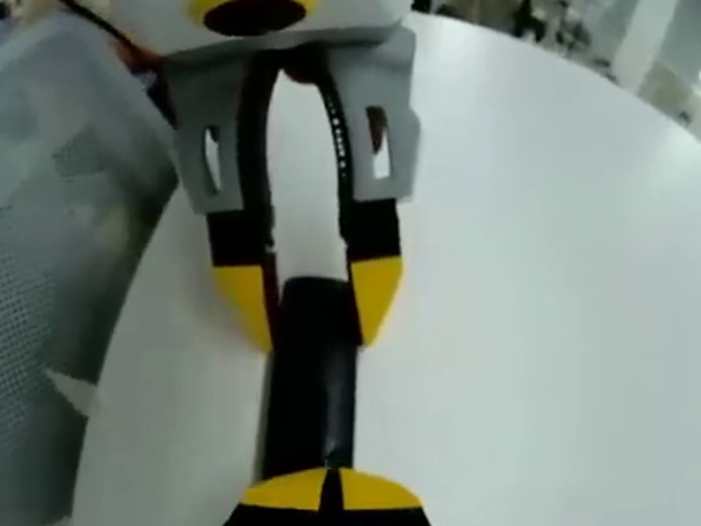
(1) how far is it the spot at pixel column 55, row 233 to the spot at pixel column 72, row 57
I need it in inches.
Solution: 4.4 inches
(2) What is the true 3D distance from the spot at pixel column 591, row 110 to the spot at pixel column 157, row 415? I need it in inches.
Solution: 22.7 inches
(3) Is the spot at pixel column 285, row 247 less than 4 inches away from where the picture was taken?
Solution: No
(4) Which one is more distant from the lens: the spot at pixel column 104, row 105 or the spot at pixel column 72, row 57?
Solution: The spot at pixel column 104, row 105
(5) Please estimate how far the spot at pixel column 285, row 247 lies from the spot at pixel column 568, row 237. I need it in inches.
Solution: 8.0 inches
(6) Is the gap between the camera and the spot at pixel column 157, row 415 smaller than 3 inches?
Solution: No
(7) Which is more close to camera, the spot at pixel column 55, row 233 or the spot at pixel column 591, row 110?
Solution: The spot at pixel column 55, row 233
